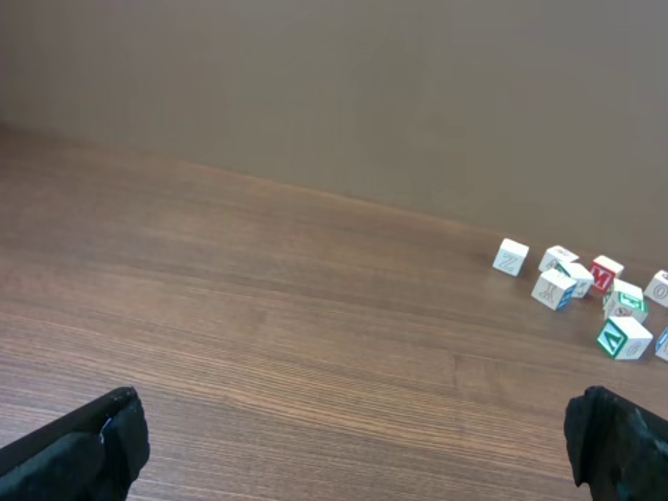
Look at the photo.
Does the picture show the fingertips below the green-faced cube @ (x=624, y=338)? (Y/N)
Y
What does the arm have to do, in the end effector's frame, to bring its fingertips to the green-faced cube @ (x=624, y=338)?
right 24.1 cm, then down 18.4 cm, then forward 26.9 cm
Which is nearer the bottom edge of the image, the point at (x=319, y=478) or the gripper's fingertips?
the point at (x=319, y=478)
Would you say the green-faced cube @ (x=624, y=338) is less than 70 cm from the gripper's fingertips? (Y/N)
Y
